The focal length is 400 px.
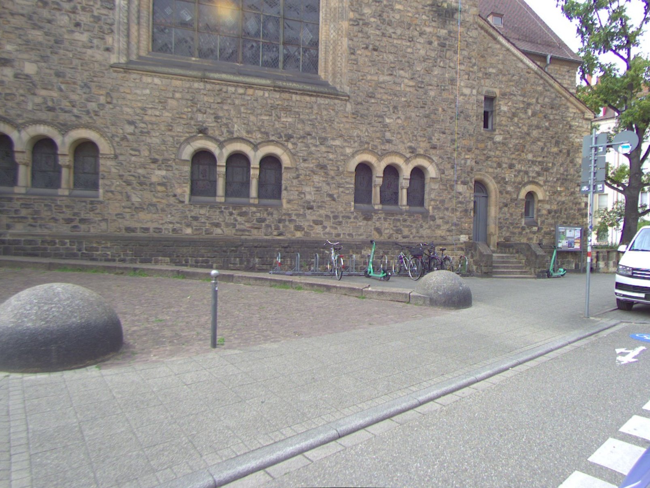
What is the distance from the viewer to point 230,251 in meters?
12.7

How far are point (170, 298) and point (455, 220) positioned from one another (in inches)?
417

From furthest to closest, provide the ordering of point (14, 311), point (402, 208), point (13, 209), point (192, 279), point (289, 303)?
point (402, 208), point (13, 209), point (192, 279), point (289, 303), point (14, 311)

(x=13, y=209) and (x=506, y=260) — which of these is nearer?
(x=13, y=209)

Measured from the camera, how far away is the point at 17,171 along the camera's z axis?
11.8m

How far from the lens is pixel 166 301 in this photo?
23.6ft

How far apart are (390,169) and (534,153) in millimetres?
6893

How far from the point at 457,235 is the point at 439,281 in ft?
21.9

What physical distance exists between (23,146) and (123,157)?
8.23 ft

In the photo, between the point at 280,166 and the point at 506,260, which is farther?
the point at 506,260

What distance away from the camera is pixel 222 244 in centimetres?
1266

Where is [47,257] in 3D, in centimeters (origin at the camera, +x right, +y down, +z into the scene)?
(-702, 33, 1059)

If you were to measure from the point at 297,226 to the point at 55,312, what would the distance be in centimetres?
937

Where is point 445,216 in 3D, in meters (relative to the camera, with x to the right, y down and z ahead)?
(4.41, -0.97, 14.51)

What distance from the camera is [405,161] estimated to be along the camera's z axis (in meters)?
14.1

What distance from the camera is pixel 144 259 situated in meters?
12.2

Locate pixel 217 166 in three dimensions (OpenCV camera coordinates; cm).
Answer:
(-334, -234, 1276)

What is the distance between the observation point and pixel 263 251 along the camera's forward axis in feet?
42.5

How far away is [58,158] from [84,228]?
2.04 meters

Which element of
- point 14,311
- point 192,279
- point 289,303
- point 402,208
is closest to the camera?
point 14,311

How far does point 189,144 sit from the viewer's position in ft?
41.1

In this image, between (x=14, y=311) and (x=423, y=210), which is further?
(x=423, y=210)

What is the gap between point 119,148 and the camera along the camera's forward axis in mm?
12060
